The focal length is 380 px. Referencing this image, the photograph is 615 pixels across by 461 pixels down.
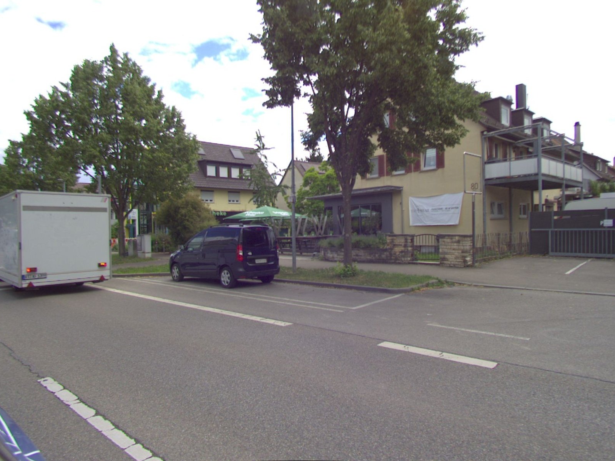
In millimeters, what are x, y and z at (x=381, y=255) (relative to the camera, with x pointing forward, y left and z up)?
(15598, -3019, -987)

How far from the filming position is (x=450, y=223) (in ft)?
68.7

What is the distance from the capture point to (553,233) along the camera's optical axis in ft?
53.3

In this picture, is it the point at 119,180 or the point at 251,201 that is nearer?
the point at 119,180

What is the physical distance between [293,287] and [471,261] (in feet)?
21.9

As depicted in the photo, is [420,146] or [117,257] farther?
[420,146]

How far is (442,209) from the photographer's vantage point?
21262 mm

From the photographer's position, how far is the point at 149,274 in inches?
597

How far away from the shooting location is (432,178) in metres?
21.8

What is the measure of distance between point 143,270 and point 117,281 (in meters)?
5.69

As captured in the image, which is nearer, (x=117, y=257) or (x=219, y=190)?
(x=117, y=257)

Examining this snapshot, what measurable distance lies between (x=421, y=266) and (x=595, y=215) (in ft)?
25.2

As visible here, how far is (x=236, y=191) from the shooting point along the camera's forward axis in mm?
42568

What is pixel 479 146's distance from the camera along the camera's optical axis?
64.7ft

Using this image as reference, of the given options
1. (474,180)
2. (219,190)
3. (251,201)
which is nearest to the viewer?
(474,180)

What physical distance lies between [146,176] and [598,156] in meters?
40.2

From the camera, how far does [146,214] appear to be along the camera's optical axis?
4098 cm

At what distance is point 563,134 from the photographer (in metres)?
20.0

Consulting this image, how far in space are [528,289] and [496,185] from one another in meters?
12.6

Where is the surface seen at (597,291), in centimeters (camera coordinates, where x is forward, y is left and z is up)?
(910, -683, -141)

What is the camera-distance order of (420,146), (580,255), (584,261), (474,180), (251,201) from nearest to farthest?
(420,146) → (584,261) → (580,255) → (474,180) → (251,201)

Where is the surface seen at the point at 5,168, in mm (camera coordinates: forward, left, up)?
(36193, 28685, 5763)

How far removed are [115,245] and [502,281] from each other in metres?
11.0
